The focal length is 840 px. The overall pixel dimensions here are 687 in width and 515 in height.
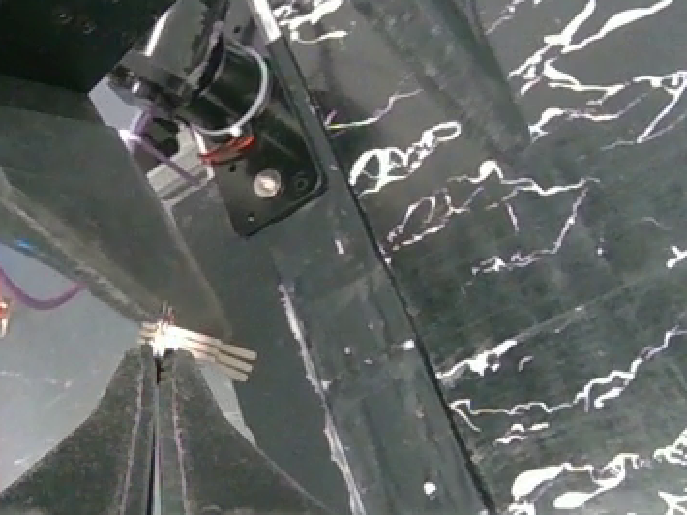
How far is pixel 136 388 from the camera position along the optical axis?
11.6 centimetres

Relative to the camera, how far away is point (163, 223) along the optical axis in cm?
19.1

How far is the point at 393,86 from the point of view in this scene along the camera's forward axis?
0.53 metres

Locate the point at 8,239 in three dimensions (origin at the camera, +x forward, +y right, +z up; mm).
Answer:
(158, -66, 4)

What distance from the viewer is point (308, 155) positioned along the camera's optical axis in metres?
0.54

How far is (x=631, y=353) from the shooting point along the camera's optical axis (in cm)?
43.3

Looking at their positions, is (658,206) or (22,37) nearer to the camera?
(22,37)

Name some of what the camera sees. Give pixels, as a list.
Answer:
- key (200, 347)

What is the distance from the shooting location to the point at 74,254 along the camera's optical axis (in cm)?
15.8

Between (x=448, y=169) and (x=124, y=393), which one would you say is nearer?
(x=124, y=393)

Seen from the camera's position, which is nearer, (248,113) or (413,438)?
(413,438)

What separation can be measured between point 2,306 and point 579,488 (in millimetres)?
443

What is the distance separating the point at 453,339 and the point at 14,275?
37.0 centimetres

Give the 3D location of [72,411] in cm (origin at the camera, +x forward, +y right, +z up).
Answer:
(58.5, -19.6, -11.2)

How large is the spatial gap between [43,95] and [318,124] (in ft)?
1.22

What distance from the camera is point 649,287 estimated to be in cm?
43.8

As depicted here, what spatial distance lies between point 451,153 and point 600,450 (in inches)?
7.00

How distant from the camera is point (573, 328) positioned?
1.470 feet
